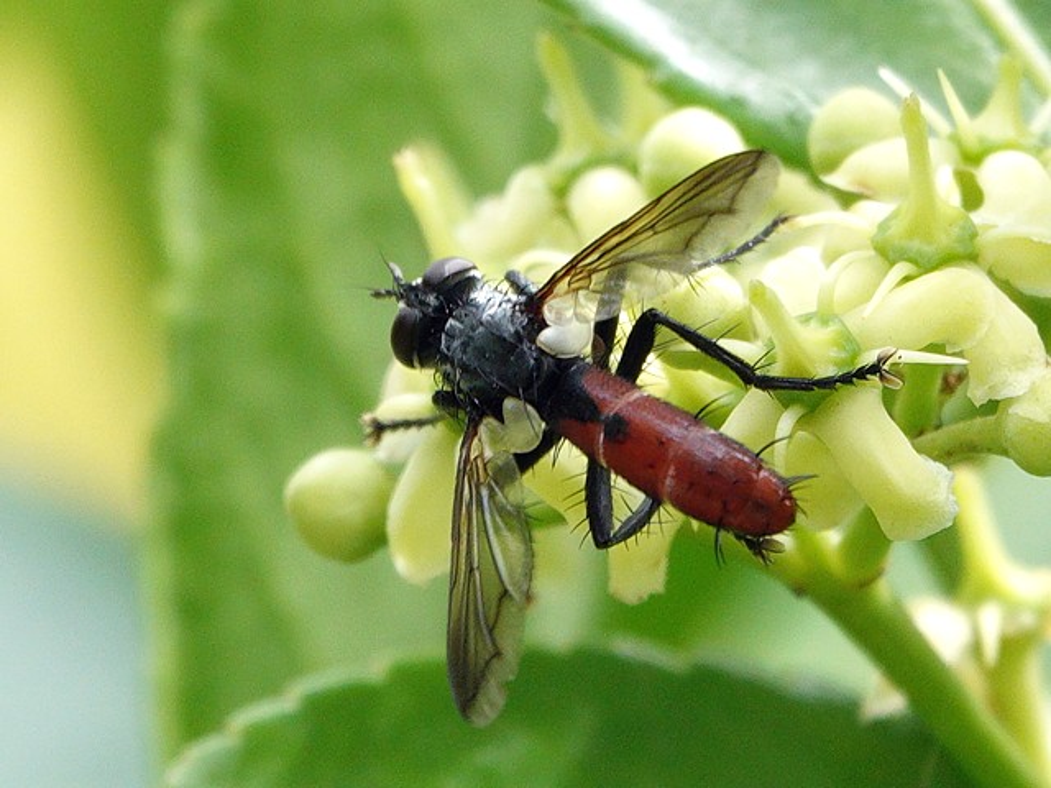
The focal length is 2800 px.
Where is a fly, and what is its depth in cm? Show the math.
Pixel: (585, 403)
Edges: (452, 693), (728, 156)
Apparent size = √((728 − 452)² + (693 − 156)²) = 604 px
True size ≈ 1.3 cm
Distance from the camera = focal length × true size ÷ apparent size = 2800 × 1.3 ÷ 604 = 6.0 cm
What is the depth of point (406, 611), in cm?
7.8
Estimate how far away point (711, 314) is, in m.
0.058
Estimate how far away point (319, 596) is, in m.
0.077
